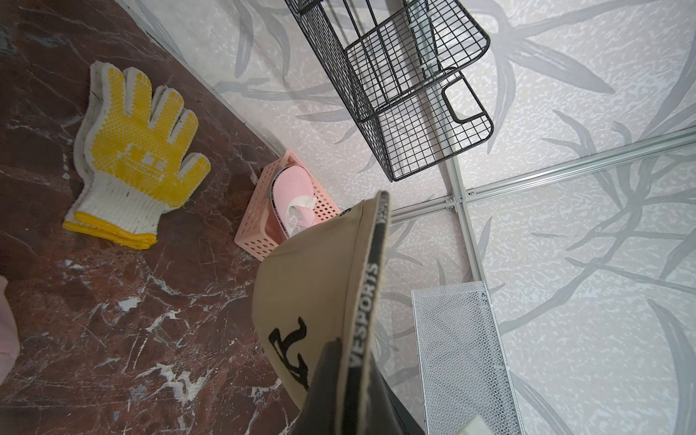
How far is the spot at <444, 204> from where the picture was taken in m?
About 0.81 m.
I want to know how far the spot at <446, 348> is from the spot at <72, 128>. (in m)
About 0.81 m.
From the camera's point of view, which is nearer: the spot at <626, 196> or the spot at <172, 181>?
The spot at <172, 181>.
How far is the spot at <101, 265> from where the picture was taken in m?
About 0.28 m.
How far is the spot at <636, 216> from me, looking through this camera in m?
About 0.59 m.
